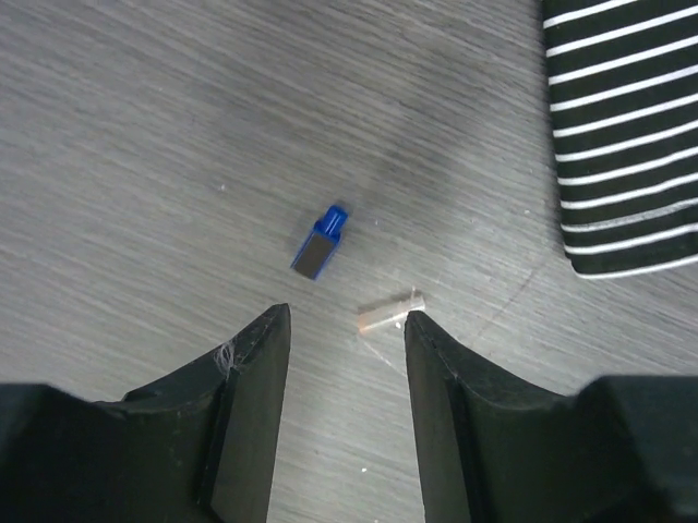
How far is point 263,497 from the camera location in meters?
0.11

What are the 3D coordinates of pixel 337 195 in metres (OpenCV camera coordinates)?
(-0.005, -0.030, 0.188)

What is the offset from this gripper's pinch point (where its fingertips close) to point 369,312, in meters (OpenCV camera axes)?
(0.012, 0.007, 0.058)

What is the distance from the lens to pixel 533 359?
214mm

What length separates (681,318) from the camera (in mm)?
199

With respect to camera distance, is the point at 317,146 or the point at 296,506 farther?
the point at 296,506

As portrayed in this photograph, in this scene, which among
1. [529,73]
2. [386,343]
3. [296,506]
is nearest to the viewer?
[529,73]

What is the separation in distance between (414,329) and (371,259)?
78mm

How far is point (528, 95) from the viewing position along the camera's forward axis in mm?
166

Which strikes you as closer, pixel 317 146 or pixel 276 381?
pixel 276 381

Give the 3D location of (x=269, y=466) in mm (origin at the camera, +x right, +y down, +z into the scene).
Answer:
(-21, 55, 114)

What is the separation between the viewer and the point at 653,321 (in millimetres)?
201

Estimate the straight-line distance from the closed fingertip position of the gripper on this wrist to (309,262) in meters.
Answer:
0.05

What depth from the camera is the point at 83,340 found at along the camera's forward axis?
9.08 inches

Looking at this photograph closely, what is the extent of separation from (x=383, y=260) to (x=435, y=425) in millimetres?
112

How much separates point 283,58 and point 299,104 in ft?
0.06

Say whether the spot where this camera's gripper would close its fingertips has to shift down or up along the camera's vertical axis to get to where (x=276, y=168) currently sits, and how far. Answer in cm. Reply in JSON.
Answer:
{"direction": "up", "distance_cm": 5.8}

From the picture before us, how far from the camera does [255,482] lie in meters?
0.10

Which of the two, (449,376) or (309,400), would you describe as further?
(309,400)

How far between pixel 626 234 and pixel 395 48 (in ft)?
0.38

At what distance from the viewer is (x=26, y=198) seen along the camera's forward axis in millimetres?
200

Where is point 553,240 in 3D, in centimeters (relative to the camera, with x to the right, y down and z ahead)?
(9.0, -1.0, 18.8)

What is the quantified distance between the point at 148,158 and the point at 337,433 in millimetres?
174

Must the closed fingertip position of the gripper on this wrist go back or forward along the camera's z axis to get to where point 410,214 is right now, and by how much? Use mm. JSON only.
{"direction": "forward", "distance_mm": 39}

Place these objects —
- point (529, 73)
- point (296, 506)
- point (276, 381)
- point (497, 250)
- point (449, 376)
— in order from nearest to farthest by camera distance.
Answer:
point (449, 376), point (276, 381), point (529, 73), point (497, 250), point (296, 506)

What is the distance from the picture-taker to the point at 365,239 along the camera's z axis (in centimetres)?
19.5

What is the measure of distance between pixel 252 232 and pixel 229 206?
0.051 ft
